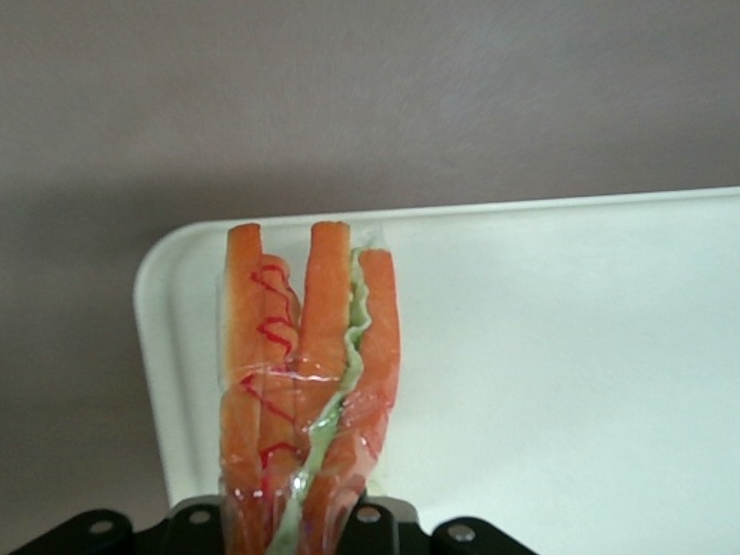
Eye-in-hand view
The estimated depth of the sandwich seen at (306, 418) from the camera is 4.7 in.
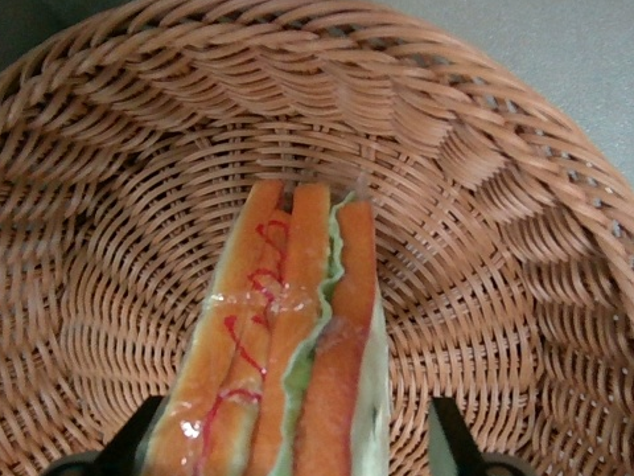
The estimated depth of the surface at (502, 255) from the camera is 7.7 in.
